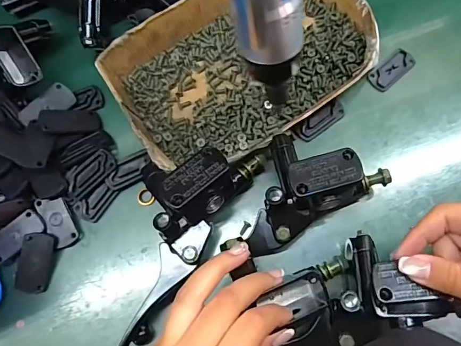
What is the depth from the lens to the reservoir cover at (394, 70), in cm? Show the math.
Edges: (372, 86), (410, 54)
Actual size across the line of sight ≈ 4.7 cm
Size in the image = √((410 - 372)² + (86 - 54)²) = 50 px
Focal length ≈ 410 px
Depth = focal length × actual size / size in the image = 410 × 4.7 / 50 = 38.5 cm
